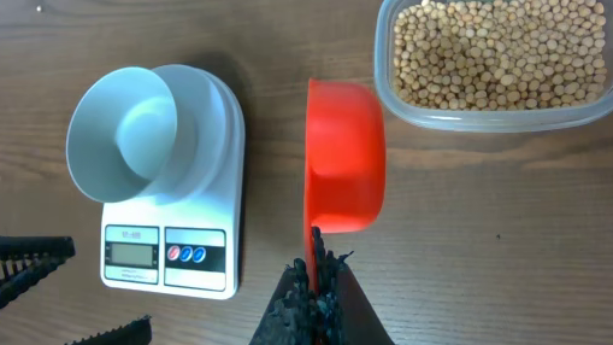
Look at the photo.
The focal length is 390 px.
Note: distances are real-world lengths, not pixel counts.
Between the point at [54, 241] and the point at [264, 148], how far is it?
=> 0.187m
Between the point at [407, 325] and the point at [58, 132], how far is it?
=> 0.450m
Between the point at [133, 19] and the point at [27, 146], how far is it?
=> 0.210m
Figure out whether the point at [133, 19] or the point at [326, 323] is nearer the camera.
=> the point at [326, 323]
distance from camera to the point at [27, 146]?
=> 0.488m
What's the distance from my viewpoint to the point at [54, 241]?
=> 0.259m
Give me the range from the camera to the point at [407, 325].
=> 0.313m
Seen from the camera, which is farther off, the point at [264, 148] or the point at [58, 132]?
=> the point at [58, 132]
